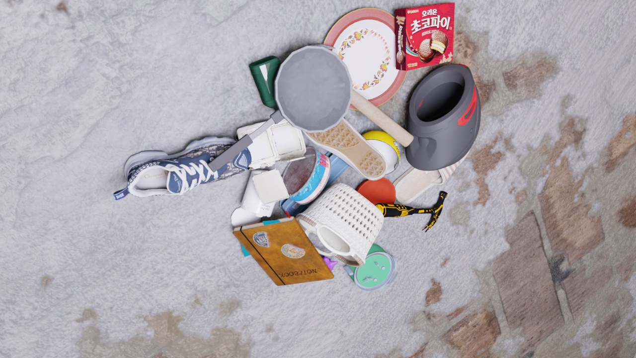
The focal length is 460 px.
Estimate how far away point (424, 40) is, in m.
1.048
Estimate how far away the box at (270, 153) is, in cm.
99.0
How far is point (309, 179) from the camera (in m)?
1.026
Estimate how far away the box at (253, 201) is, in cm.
106.5
